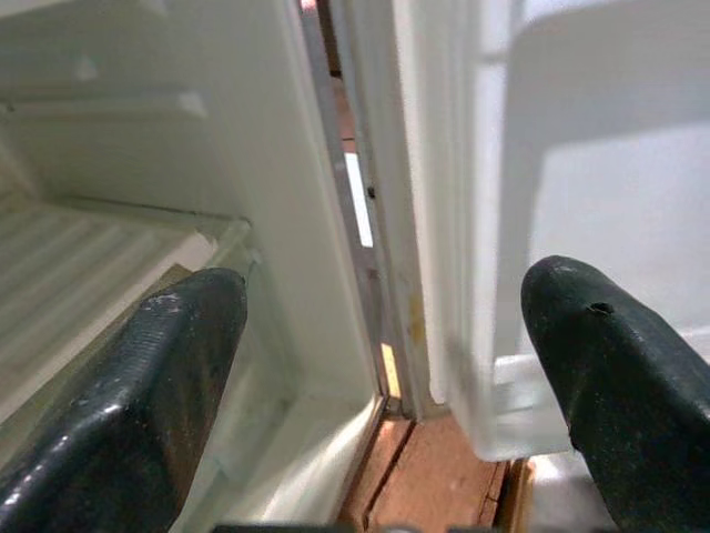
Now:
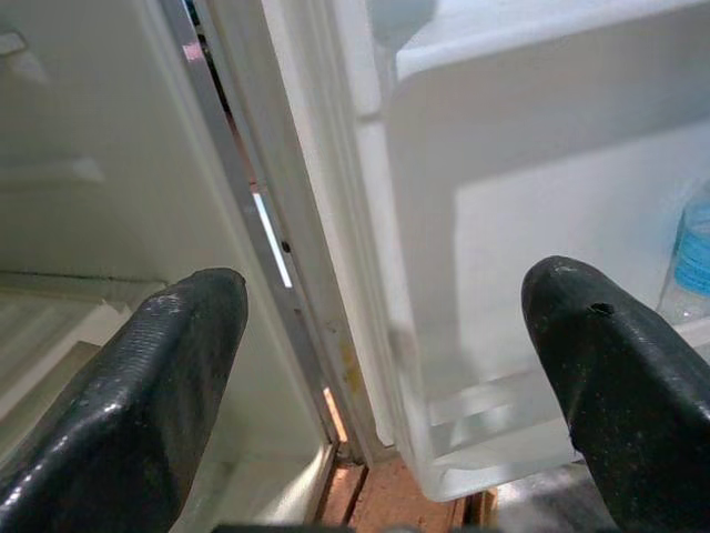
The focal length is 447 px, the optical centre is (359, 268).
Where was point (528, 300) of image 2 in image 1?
on the gripper
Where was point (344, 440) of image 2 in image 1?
[394, 394]
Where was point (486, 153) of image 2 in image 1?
[587, 115]
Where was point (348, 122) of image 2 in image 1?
[467, 60]
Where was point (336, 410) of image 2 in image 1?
[394, 363]
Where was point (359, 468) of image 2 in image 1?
[407, 422]
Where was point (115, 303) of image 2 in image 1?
[206, 234]
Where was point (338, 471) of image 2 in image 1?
[386, 422]
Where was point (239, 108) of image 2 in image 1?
[347, 49]
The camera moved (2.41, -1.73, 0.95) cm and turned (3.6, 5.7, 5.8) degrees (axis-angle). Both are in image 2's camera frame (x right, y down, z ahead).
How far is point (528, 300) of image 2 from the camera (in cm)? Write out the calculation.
Match in image 1: it moves with the camera, so can't triangulate
Depth ≈ 9.7 cm
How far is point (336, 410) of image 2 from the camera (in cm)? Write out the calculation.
Match in image 1: (394, 363)
Lens distortion: small
Without the rotation = (394, 363) rotated by (-3.6, -5.7, -5.8) degrees = (361, 390)
Disparity in x = 361 - 336 = 25 px
Pixels from centre = 361 - 359 = 2 px
Depth = (focal length × move right - pixels from centre × move ahead) / disparity = (447 × 2.41 - 2 × 0.95) / 25 = (1077.27 - 1.9) / 25 = 1075.37 / 25 = 43.0 cm
